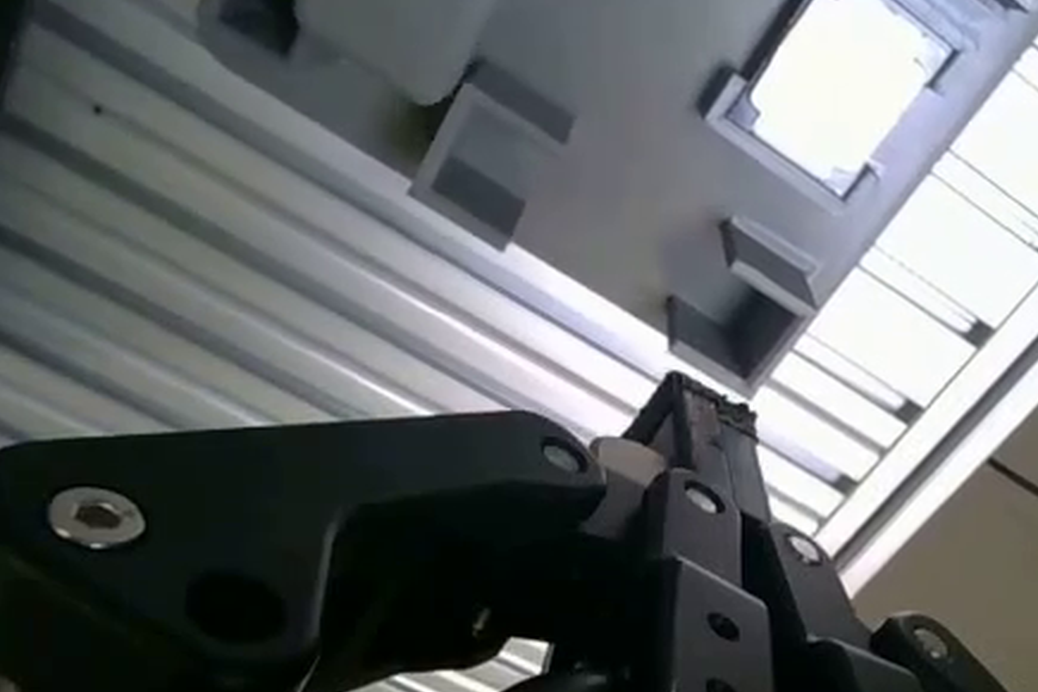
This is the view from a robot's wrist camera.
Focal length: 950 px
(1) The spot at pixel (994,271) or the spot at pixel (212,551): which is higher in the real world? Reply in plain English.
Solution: The one that's higher is the spot at pixel (212,551).
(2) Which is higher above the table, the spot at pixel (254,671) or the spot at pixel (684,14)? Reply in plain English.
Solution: The one that's higher is the spot at pixel (254,671).
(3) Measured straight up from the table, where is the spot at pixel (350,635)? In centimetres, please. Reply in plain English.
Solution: Measured up from the table, the spot at pixel (350,635) is at 24.9 cm.
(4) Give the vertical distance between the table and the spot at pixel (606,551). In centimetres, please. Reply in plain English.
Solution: Relative to the table, the height of the spot at pixel (606,551) is 23.1 cm.
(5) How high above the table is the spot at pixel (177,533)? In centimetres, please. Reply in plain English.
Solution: Measured up from the table, the spot at pixel (177,533) is at 26.0 cm.
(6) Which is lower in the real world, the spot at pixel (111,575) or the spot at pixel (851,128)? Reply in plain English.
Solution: Of the spot at pixel (111,575) and the spot at pixel (851,128), the spot at pixel (851,128) is lower.
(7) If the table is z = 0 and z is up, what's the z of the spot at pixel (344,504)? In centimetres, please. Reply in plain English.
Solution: Relative to the table, the height of the spot at pixel (344,504) is 24.9 cm.
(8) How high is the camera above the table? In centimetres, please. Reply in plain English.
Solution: The lens's height over the table is 31.8 cm.
